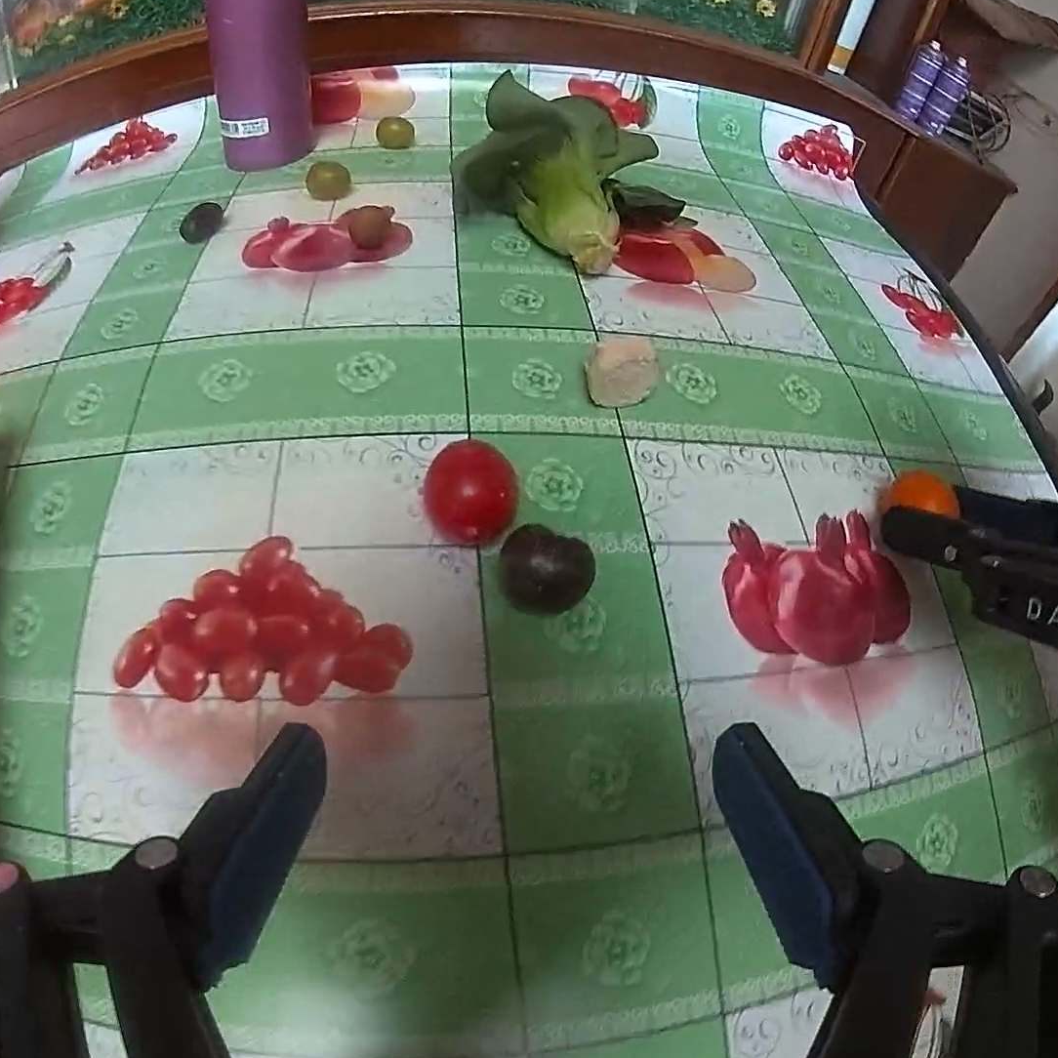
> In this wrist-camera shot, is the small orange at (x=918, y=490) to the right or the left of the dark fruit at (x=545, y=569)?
Right
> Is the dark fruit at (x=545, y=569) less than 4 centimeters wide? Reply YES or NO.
YES
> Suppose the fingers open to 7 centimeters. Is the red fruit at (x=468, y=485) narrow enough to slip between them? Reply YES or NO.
YES
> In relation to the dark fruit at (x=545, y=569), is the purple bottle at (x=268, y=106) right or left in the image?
Left
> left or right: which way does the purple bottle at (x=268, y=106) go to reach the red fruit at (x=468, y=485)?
Right
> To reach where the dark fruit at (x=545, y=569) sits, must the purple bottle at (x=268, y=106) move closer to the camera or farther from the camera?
Closer
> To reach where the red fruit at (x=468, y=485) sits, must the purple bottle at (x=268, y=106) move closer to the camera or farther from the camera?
Closer
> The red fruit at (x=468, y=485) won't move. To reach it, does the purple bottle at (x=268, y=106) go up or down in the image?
Down
